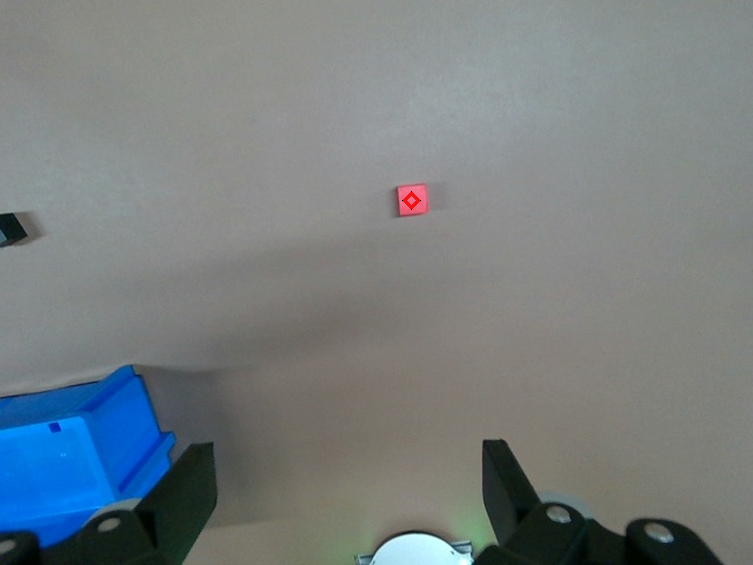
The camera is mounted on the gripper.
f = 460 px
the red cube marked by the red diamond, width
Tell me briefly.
About 4.0 centimetres across.

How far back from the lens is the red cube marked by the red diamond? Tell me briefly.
Roughly 56.1 centimetres from the viewpoint.

